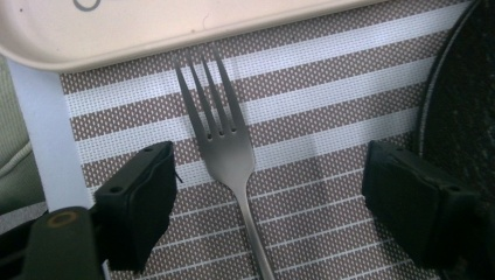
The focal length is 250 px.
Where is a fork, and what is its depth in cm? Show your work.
Location: (225, 147)
Opposite edges: (209, 172), (254, 158)
Span in the image = √((254 - 209)² + (172 - 158)²) = 47 px
Actual span ≈ 2.3 cm
Distance from the camera = focal length · actual span / span in the image = 250 · 2.3 / 47 = 12.2 cm
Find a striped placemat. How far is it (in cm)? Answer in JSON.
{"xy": [328, 71], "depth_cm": 12.6}
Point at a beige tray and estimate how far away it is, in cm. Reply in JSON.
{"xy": [58, 37], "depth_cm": 11.7}
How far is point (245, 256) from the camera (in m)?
0.127
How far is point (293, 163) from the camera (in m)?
0.126
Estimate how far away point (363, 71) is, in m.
0.127
